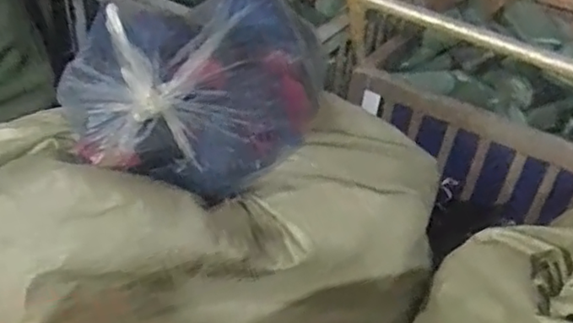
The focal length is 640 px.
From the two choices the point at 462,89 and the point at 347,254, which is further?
the point at 462,89

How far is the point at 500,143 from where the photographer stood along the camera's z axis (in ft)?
3.915

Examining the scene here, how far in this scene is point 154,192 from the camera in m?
0.801

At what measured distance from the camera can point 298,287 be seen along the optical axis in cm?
93.0

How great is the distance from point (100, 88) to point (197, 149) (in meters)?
0.189

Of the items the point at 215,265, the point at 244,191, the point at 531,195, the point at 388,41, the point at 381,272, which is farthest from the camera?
the point at 388,41

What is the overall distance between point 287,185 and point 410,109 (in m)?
0.396

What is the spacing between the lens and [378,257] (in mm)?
1016

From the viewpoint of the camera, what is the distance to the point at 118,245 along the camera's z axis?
2.560 feet

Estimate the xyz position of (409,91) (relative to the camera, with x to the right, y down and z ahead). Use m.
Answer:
(0.236, -0.134, 1.247)

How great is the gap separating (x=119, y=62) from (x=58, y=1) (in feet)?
2.252

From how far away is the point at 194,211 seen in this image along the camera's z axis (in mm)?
801

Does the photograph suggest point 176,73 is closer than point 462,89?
Yes

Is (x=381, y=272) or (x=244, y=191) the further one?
(x=381, y=272)

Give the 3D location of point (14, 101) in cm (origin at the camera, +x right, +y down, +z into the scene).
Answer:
(-53.3, -11.7, 123.6)

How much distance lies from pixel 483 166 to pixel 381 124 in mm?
210

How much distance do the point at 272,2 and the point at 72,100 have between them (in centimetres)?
34.2

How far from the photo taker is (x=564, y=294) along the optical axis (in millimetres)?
784

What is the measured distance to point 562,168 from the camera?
1153 mm

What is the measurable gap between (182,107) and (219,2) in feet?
0.598

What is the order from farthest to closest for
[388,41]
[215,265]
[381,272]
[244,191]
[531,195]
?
[388,41] → [531,195] → [381,272] → [244,191] → [215,265]

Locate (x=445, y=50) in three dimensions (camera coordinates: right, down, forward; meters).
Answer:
(0.344, -0.240, 1.406)

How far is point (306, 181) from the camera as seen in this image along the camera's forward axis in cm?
98.2
